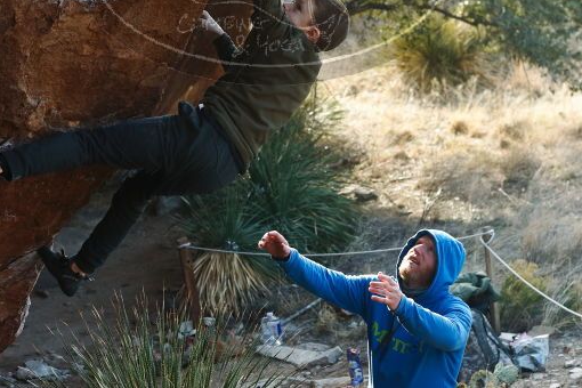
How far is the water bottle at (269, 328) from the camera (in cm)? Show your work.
Opposite edges: (271, 312), (271, 346)
True span ≈ 24.4 cm
Apparent span = 346 − 312 = 34 px
Focal length ≈ 1140 px
Depth = focal length × true span / apparent span = 1140 × 24.4 / 34 = 818.1 cm
